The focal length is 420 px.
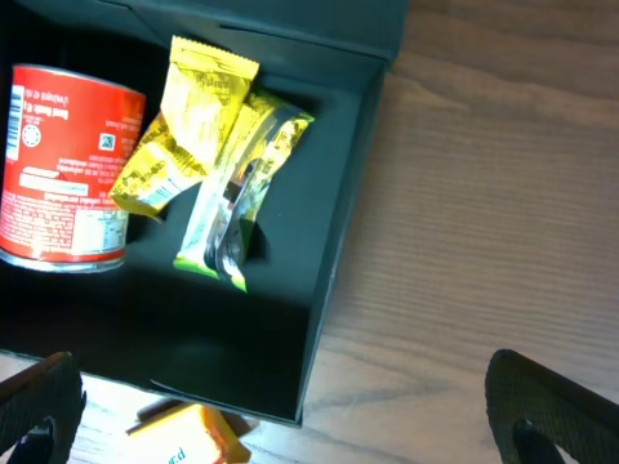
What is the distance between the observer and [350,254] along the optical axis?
0.275 m

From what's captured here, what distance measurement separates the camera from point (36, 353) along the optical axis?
8.12 inches

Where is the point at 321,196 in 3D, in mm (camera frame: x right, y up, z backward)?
(7, 22, -267)

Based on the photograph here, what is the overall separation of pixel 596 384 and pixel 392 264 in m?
0.158

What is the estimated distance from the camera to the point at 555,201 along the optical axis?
0.269 metres

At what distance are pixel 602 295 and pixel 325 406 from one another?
194 mm

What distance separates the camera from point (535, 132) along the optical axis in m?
0.262

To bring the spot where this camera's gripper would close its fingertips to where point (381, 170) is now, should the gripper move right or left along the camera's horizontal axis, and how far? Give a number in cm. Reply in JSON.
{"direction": "right", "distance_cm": 5.2}

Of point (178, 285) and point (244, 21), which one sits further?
point (178, 285)

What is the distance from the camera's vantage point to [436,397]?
29.2 cm

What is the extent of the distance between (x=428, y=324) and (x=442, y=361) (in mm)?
28

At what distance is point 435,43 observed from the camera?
0.832 ft

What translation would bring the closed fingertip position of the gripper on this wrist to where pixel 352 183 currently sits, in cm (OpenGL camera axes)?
(2.7, 5.7, -10.3)

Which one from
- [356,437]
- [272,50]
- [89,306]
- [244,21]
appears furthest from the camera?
[356,437]

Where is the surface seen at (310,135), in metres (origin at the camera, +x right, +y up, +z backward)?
(0.000, 0.060, -0.261)

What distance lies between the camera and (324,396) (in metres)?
0.292

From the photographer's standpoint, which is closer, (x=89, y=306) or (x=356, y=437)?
(x=89, y=306)

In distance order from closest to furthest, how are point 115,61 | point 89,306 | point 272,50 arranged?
point 272,50, point 115,61, point 89,306

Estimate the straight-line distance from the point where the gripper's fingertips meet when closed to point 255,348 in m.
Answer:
0.192

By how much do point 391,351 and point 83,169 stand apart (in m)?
0.219

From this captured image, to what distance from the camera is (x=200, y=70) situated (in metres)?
0.208

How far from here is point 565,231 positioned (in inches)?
10.73

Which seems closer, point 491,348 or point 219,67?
point 219,67

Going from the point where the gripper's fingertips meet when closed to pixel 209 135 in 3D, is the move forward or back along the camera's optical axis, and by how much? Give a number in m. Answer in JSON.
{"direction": "forward", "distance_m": 0.132}

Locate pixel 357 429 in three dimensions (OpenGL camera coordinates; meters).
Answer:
(0.033, -0.139, -0.296)

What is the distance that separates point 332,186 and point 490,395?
0.183 m

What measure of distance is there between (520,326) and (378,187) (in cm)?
13.1
